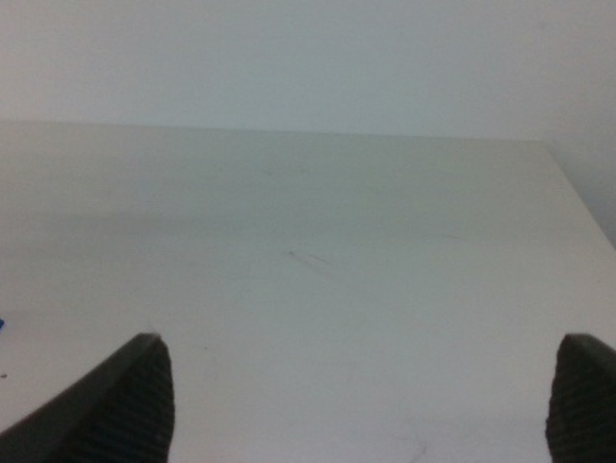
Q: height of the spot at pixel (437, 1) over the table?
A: 13.4 cm
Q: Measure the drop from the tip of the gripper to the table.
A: 16.9 cm
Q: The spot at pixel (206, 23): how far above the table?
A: 10.4 cm
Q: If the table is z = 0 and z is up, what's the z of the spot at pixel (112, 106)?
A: 1.7 cm
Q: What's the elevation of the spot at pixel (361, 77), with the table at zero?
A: 5.9 cm
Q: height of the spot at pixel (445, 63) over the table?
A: 7.7 cm
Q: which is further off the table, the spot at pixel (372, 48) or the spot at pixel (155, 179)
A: the spot at pixel (372, 48)
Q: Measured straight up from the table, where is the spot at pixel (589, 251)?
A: 0.0 cm
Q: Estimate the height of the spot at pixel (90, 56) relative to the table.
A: 6.7 cm
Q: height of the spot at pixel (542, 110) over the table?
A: 3.4 cm
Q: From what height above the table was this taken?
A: 25.2 cm
